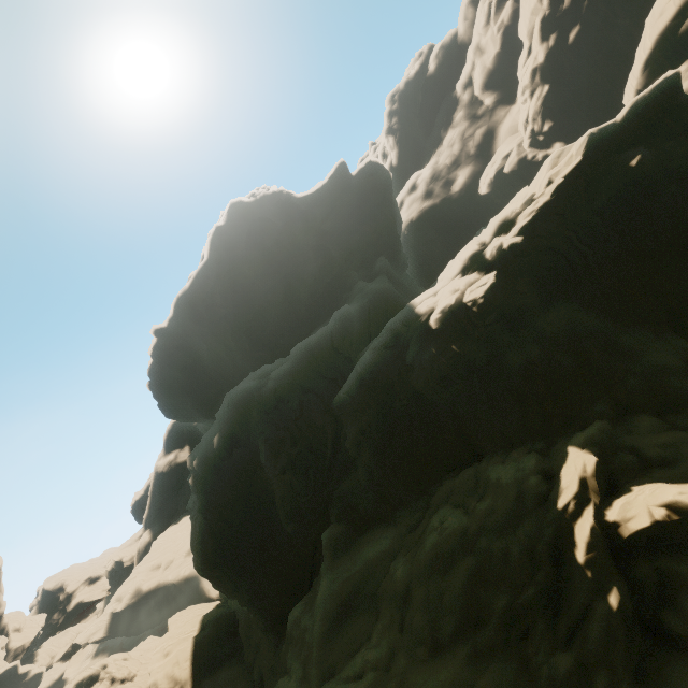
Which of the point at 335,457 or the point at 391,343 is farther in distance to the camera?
the point at 335,457

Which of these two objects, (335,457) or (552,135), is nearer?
(335,457)

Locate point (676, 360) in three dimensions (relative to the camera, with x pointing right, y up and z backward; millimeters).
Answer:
(14780, -740, -15281)

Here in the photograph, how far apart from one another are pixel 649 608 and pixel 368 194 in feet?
162

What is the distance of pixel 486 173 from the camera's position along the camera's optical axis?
66.9 metres

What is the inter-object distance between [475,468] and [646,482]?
25.4 ft

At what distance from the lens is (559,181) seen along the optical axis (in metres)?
18.9

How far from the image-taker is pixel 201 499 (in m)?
26.5

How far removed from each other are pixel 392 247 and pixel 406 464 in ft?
119

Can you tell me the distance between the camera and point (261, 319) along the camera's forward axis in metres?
42.0

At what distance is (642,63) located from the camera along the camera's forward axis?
35156 millimetres

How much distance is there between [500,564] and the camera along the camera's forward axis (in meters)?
13.8

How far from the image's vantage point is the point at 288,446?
83.0ft

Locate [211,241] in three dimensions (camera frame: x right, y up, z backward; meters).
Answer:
(-16.92, 13.08, -43.84)

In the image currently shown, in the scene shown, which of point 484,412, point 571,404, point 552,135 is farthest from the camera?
point 552,135

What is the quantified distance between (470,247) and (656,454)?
14.4 meters

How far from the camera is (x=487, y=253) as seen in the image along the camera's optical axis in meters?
21.0

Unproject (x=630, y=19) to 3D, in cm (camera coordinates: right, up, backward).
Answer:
(3680, 4163, -4419)

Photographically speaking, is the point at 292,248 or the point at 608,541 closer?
the point at 608,541

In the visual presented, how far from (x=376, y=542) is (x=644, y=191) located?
23.8 metres

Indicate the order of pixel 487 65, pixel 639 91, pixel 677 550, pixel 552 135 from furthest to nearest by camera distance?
pixel 487 65 → pixel 552 135 → pixel 639 91 → pixel 677 550

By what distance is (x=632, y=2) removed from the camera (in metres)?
42.8

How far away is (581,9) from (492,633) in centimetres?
6915
